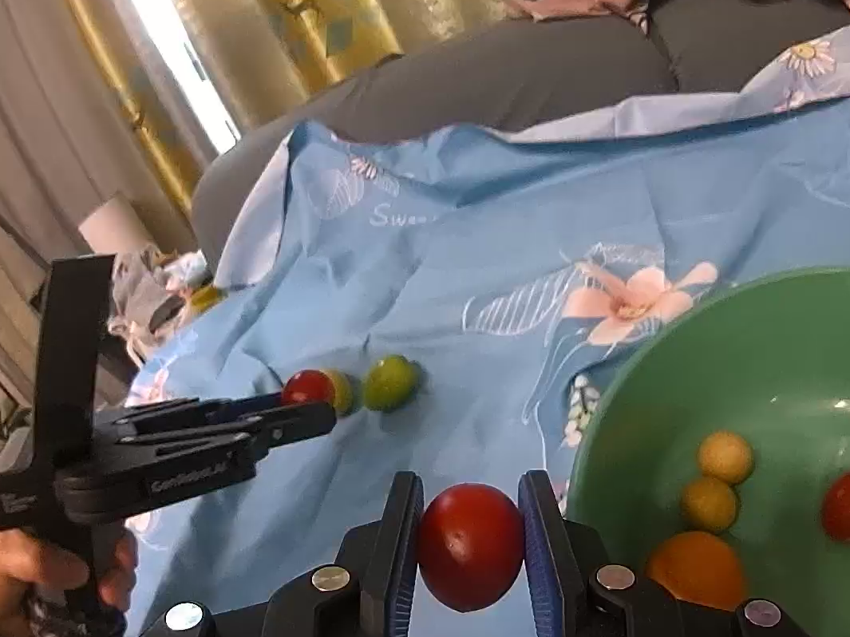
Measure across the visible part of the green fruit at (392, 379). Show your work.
True span ≈ 4.4 cm
Edges: (372, 409), (406, 359)
Apparent span = √((406 - 372)² + (409 - 359)²) = 60 px
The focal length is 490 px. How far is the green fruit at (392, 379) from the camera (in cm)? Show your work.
Depth = focal length × true span / apparent span = 490 × 4.4 / 60 = 35.9 cm
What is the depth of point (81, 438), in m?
0.145
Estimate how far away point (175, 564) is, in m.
0.285
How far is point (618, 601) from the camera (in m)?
0.072
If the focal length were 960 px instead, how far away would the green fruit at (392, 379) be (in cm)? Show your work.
Depth = focal length × true span / apparent span = 960 × 4.4 / 60 = 70.4 cm
